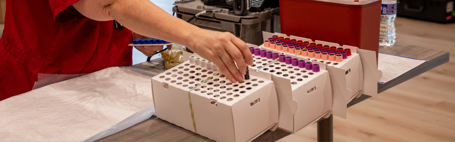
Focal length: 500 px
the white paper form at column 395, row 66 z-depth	1699 millimeters.
